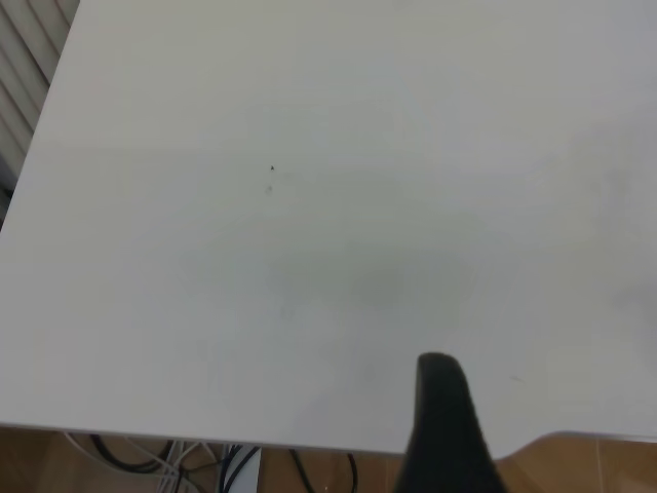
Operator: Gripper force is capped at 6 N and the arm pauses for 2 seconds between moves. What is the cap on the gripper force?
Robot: 6 N
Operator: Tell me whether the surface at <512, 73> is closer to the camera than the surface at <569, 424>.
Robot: no
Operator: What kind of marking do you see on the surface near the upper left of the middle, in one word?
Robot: Specks
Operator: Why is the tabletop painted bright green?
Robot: The tabletop isn't bright green; it is a whitish grey.
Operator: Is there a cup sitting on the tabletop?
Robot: No, there is no cup on the tabletop.
